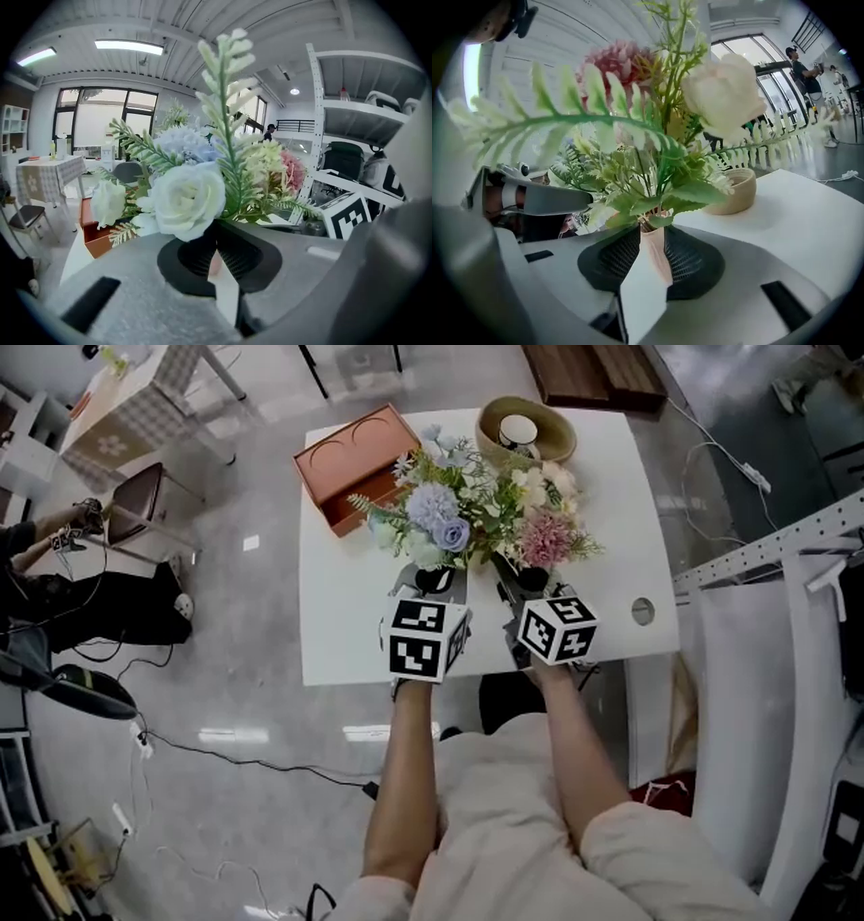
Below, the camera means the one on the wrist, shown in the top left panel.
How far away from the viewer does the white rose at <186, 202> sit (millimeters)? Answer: 81 millimeters.
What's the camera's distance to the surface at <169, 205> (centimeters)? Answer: 7.8 centimeters.
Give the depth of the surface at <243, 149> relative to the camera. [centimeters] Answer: 9.8 centimeters.
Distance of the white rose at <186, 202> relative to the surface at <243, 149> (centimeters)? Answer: 7.2 centimeters.
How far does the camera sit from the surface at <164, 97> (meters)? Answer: 2.344 meters.
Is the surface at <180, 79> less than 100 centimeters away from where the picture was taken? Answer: No.
